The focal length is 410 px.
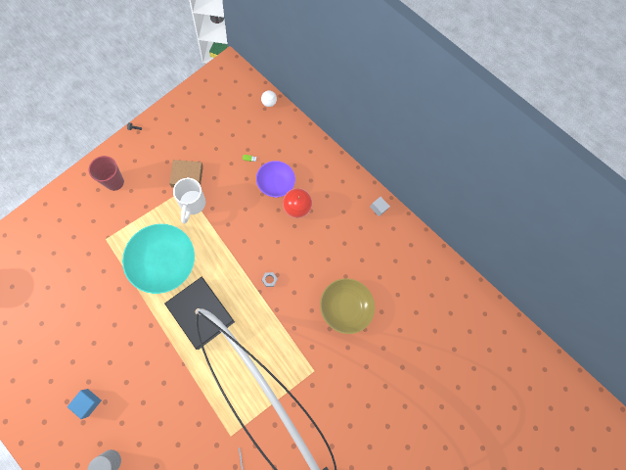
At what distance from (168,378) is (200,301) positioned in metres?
0.19

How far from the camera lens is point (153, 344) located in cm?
91.3

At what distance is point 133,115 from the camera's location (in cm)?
184.5

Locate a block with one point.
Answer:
[84,403]

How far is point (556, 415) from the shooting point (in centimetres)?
97.9

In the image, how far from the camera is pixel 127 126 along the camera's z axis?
1.04 m

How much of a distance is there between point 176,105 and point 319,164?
42.2 centimetres

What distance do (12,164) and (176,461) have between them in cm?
157.1

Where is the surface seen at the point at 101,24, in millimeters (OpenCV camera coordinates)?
(-1054, -1047, 1960)

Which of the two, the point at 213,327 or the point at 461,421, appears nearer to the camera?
the point at 213,327

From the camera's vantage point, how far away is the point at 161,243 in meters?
0.97

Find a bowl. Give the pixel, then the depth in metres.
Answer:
[158,258], 0.962 metres

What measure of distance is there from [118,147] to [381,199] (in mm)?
694

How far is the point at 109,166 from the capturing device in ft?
3.21

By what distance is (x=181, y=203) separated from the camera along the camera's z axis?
93.2 cm

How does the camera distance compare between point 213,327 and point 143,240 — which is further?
point 143,240

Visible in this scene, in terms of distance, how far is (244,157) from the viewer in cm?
106.0

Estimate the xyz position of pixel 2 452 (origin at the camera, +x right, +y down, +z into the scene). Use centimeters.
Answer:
(-114.0, 80.1, 141.4)
